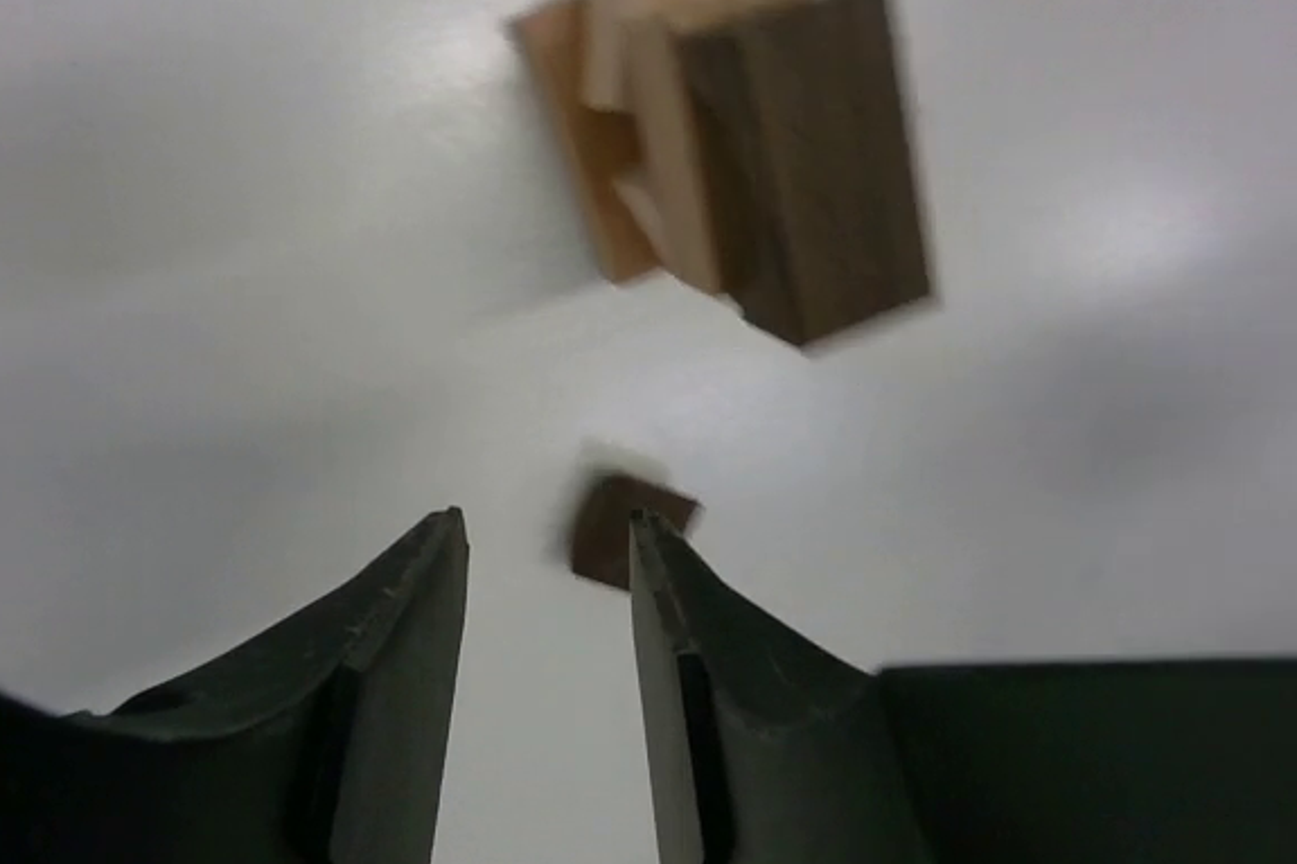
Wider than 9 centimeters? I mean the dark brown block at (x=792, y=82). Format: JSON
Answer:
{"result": false}
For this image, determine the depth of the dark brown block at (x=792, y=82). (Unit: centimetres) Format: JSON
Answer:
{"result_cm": 14.5}
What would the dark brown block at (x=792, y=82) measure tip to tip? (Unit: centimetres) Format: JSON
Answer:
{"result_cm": 5.7}
